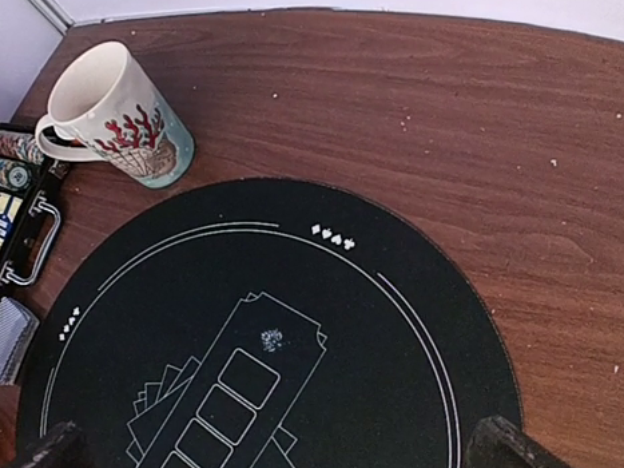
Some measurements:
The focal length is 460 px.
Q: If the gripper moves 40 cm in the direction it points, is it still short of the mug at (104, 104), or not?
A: No.
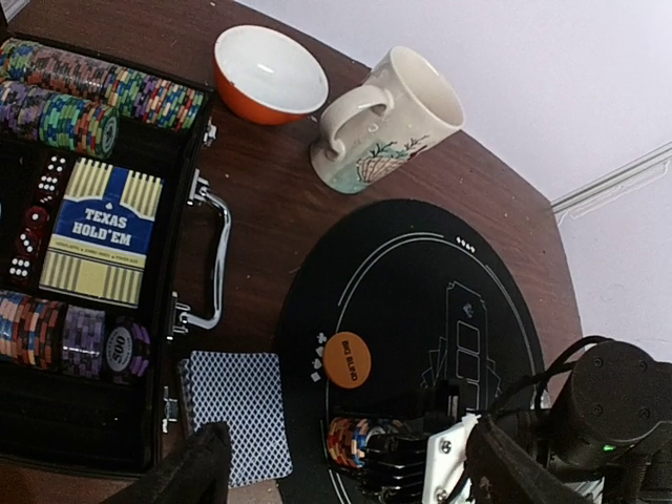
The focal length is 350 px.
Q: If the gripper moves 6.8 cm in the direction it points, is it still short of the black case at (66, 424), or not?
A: No.
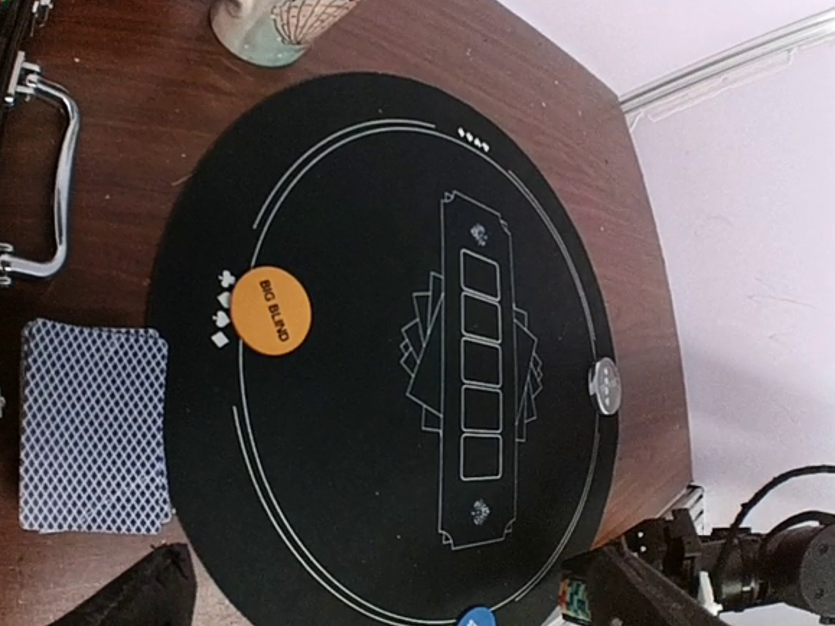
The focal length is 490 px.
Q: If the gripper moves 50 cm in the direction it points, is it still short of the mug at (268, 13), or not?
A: No.
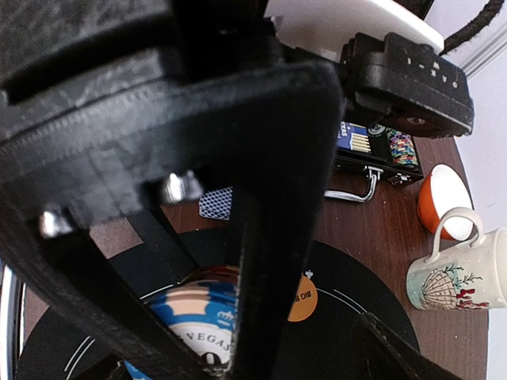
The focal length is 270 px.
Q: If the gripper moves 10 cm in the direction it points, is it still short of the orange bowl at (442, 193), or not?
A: Yes.
